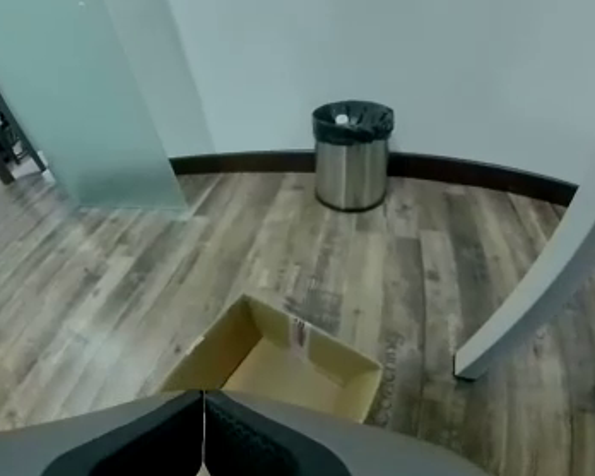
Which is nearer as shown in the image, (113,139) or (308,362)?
(308,362)

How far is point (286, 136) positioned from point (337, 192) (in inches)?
13.35

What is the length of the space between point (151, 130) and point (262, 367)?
804mm

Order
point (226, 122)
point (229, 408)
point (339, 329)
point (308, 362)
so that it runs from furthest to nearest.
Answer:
1. point (226, 122)
2. point (339, 329)
3. point (308, 362)
4. point (229, 408)

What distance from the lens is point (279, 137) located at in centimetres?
102.7

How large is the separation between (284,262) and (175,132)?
824 mm

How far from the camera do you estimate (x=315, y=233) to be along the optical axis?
83.0 centimetres

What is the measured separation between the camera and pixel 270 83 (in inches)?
34.61

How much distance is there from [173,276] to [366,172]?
67.3cm

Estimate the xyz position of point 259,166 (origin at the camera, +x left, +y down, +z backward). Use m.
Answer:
(0.158, -0.311, -1.115)

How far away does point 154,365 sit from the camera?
512 millimetres

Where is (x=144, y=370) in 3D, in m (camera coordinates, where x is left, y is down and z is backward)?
(0.354, 0.326, -0.499)

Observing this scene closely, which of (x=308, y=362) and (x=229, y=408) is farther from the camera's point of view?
(x=308, y=362)

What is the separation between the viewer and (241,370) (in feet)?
1.656

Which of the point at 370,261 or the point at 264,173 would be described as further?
the point at 264,173

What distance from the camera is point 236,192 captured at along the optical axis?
3.400 feet

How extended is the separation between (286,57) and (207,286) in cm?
79.7

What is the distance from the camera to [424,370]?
517mm

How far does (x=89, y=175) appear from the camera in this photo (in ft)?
3.080

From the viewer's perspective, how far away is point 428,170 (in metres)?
0.990

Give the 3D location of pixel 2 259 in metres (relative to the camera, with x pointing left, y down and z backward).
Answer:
(1.651, 0.086, -0.850)

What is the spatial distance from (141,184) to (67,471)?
110.6 cm

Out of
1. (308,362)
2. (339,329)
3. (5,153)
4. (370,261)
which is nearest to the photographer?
(308,362)
